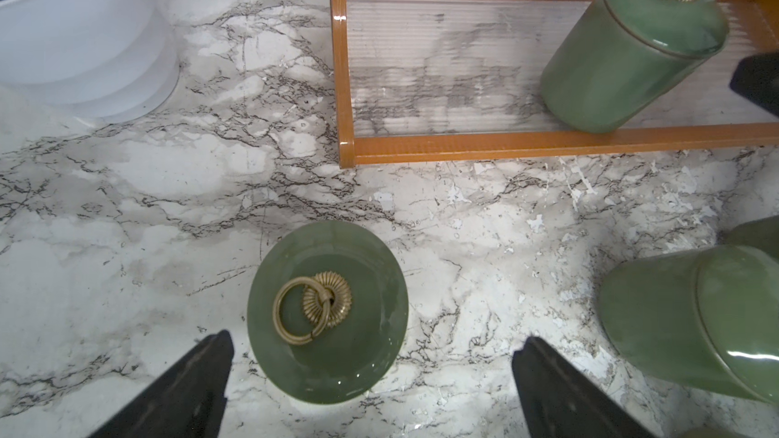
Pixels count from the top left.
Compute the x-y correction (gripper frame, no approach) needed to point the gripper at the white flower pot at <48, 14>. Left by 159 millimetres, then up by 85 millimetres
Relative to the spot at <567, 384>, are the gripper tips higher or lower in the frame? Higher
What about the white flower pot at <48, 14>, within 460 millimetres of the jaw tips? Yes
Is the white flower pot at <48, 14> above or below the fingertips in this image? Above
